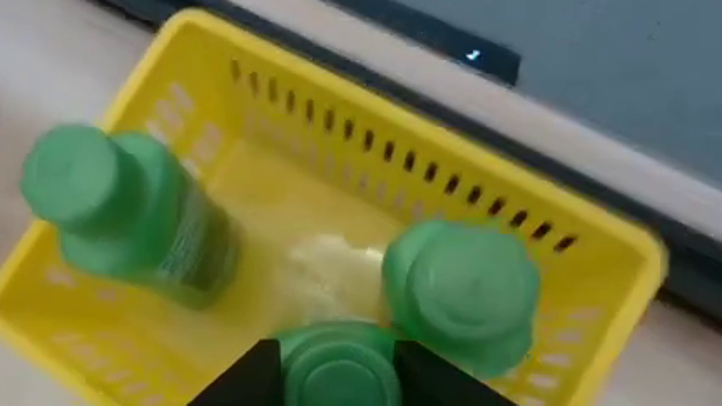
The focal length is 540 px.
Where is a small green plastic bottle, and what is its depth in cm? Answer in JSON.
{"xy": [146, 233], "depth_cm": 12.6}
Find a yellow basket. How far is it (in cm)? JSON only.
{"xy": [291, 141], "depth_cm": 19.6}
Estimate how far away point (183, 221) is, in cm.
14.0
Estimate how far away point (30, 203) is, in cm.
11.1
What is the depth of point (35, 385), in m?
0.211
